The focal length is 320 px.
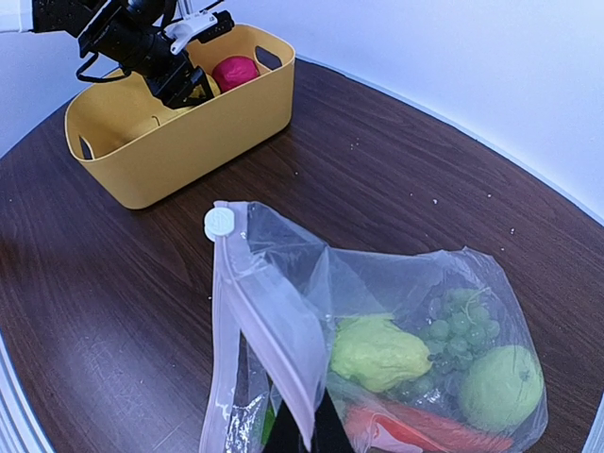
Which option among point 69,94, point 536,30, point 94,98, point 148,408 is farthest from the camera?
point 69,94

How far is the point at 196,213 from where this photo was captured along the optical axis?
0.384 m

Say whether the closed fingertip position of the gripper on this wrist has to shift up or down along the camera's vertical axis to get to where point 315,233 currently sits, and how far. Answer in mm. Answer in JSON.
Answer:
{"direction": "up", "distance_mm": 44}

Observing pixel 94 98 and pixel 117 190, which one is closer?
pixel 117 190

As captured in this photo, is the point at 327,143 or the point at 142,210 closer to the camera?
the point at 142,210

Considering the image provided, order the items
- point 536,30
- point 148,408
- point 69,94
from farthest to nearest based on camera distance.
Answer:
point 69,94 > point 536,30 > point 148,408

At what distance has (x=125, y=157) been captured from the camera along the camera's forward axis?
11.65 inches

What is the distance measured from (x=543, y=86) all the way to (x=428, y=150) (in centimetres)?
20.2

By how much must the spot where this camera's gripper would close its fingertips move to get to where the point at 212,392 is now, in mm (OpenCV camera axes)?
(-88, 100, 168)

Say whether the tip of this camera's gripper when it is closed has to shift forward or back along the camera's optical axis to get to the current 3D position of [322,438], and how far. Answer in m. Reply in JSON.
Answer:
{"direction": "back", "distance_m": 0.031}

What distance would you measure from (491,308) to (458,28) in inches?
15.04

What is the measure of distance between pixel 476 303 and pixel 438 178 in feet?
0.571

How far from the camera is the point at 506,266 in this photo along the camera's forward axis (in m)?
0.330

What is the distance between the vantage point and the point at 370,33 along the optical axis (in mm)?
474

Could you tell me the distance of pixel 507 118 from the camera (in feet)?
1.344

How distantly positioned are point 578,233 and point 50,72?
3.544 feet

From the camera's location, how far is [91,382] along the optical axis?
0.879ft

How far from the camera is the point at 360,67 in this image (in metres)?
0.540

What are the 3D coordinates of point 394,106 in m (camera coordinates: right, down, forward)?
(0.145, -0.195, 0.490)

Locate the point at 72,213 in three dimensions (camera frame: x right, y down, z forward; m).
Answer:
(-0.354, -0.016, 0.394)

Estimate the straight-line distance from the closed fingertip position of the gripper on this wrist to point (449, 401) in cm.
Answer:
25.0

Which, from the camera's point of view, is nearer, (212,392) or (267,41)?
(212,392)

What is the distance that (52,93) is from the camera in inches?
21.73

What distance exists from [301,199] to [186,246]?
15.0cm

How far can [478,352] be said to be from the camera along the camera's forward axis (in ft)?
0.924

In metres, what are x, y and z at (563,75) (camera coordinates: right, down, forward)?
(0.346, -0.201, 0.300)

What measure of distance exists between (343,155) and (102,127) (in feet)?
1.225
